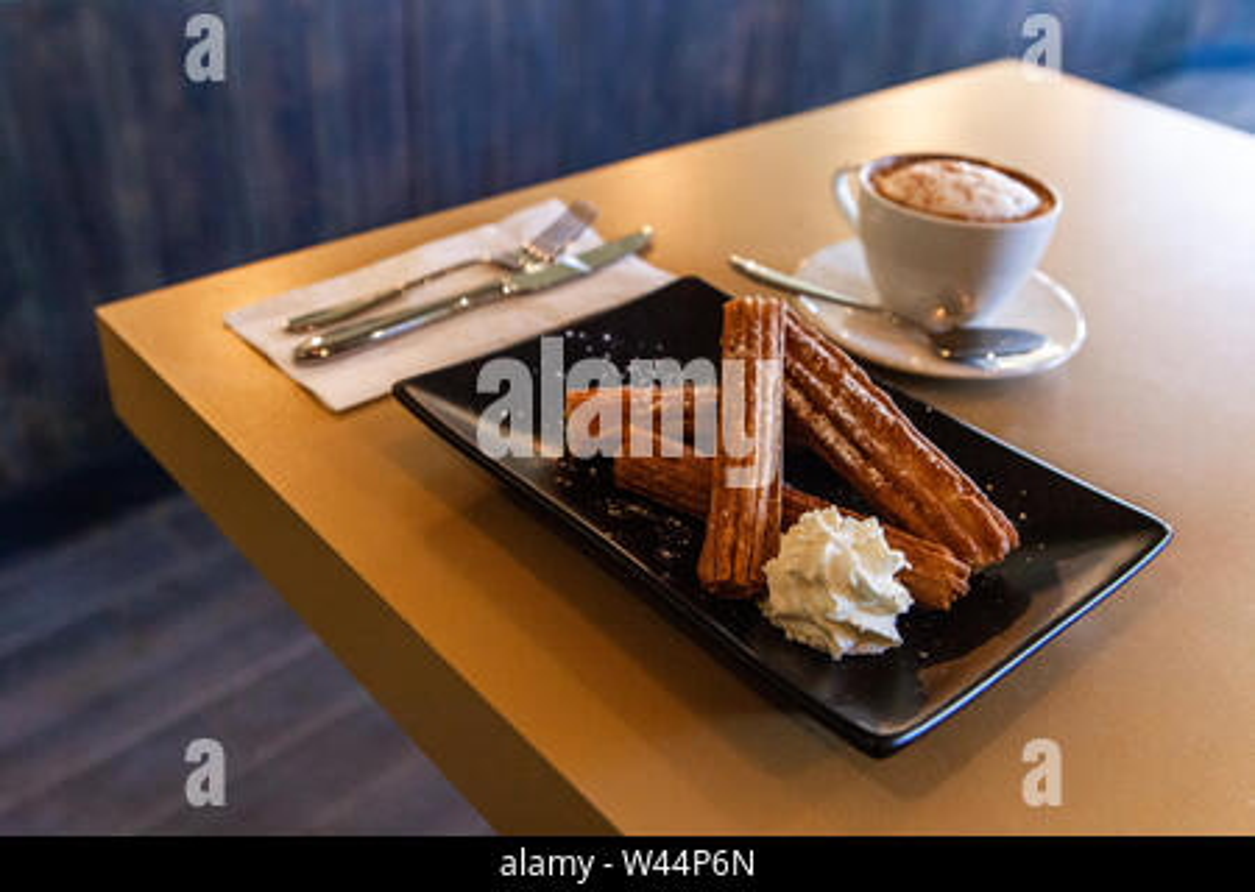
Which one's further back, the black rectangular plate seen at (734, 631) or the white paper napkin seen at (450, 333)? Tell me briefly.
It would be the white paper napkin.
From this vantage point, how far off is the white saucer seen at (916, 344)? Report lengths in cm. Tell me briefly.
Roughly 81.4 centimetres from the viewpoint.
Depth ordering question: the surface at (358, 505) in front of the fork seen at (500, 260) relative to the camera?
yep
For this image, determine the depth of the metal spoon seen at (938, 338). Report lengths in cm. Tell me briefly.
Somewhere near 81.0 centimetres.
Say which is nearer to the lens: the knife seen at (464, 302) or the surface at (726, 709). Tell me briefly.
I'd say the surface at (726, 709).
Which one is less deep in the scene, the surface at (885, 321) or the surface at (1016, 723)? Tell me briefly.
The surface at (1016, 723), by the look of it.
